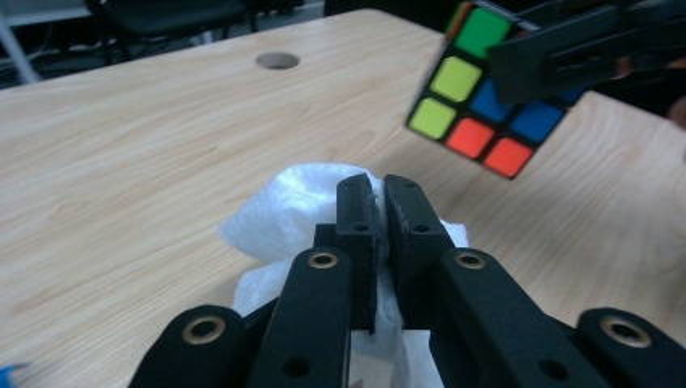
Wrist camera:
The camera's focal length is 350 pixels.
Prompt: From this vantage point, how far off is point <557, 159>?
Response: 30.0 cm from the camera.

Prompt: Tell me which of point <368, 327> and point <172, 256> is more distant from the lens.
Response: point <172, 256>

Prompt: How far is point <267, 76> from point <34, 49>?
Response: The distance is about 183.9 cm.

